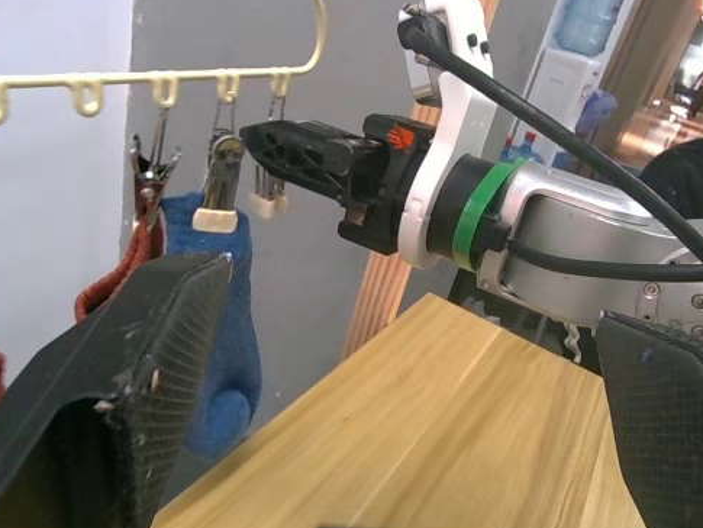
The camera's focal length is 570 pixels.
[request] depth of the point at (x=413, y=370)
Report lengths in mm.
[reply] 570 mm
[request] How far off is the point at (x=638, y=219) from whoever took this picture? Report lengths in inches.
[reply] 8.1 in
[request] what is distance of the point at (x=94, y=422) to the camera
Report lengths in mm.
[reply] 61 mm
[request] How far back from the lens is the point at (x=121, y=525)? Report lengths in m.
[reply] 0.068 m
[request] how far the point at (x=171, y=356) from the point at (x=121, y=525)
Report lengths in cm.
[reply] 2.1 cm
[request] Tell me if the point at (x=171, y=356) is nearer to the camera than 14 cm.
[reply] Yep
